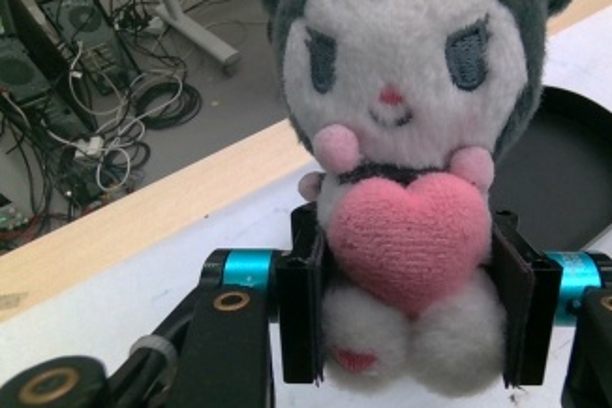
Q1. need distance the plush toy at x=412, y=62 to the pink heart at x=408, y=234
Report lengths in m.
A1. 0.025 metres

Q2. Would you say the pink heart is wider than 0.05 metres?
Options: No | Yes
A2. No

